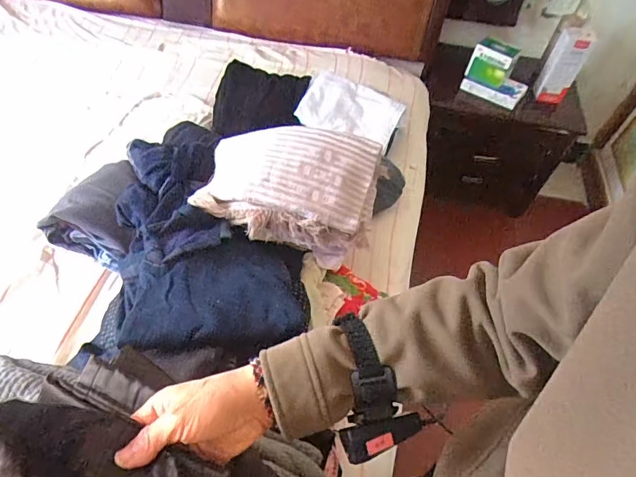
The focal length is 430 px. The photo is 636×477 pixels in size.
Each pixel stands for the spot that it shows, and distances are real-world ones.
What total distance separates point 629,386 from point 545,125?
1.604 meters

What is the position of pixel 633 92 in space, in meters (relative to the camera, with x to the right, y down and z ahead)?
(1.103, -0.511, 1.602)

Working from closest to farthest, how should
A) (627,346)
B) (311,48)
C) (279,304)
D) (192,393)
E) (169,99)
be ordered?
(627,346) < (192,393) < (279,304) < (169,99) < (311,48)

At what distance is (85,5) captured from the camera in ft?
5.489

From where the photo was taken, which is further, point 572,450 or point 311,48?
point 311,48

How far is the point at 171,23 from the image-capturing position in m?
1.620

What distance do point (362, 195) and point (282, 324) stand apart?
13.14 inches

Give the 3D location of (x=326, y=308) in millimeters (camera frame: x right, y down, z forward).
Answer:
(16, 146, 907)

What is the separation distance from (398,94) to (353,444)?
1442mm

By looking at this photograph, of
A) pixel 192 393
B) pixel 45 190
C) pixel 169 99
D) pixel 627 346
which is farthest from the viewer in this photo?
pixel 169 99

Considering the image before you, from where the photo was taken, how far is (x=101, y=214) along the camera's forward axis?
35.14 inches

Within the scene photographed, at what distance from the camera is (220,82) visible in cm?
132.7

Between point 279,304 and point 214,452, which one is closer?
point 214,452

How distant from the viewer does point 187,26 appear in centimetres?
158.5

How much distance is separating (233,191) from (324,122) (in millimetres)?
430

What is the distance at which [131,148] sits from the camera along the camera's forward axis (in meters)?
0.989

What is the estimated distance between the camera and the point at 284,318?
683 millimetres

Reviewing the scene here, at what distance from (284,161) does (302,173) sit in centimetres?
4.4

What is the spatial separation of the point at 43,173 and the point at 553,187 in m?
1.828

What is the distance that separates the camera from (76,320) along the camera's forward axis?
2.812 ft

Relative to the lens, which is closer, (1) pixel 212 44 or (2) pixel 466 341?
(2) pixel 466 341

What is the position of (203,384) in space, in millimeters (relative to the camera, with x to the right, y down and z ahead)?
(-99, 125, 364)

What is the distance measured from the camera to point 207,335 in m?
0.630
